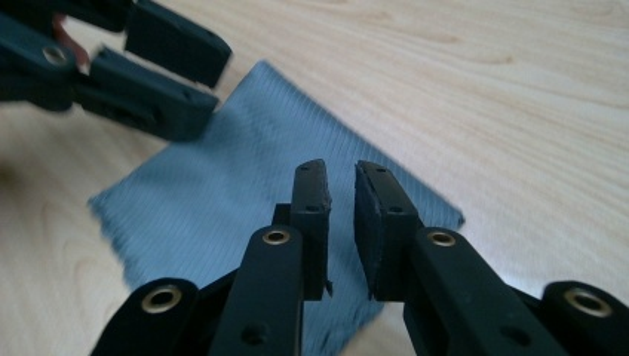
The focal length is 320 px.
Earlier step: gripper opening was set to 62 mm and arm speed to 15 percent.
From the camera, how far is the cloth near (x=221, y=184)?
From the viewpoint of this photo, the cloth near (x=221, y=184) is 6.1 inches away.
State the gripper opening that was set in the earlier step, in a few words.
62 mm
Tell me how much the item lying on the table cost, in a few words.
Can't tell from the photo.
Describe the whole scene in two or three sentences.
A blue, ribbed piece of fabric lies flat on a light wood-grain surface. Black gripper fingers with brass-coloured fasteners reach in from the bottom of the view, and another dark, jaw-like mechanism appears at the upper left, over a corner of the fabric.
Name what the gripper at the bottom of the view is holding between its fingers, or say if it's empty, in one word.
Nothing
